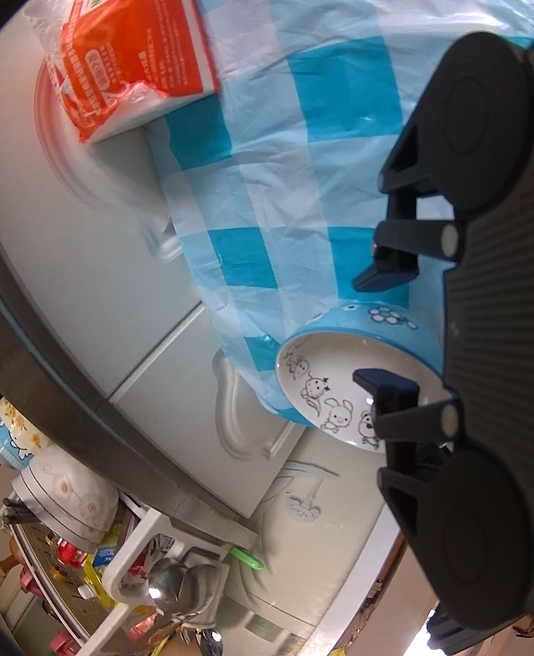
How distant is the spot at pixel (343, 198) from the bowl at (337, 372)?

4.8 inches

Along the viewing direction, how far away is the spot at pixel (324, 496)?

21.5 inches

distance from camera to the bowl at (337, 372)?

8.6 inches

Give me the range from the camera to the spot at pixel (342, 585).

15.5 inches

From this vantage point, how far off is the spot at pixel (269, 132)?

5.7 inches

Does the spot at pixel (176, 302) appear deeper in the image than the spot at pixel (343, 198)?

yes

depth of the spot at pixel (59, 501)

7.8 inches

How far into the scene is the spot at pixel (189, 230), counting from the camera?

9.0 inches

